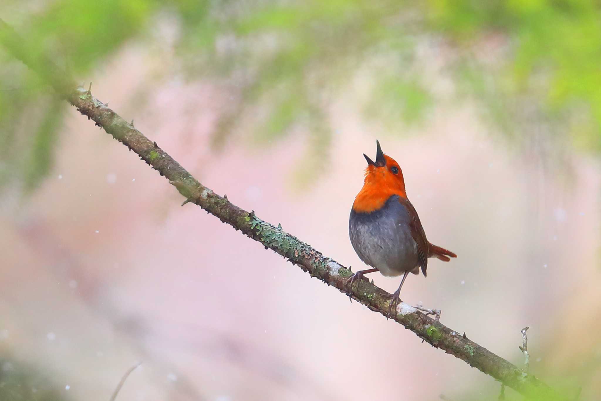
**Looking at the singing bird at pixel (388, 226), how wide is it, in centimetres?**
approximately 5 centimetres

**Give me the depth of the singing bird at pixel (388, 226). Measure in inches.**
approximately 22 inches

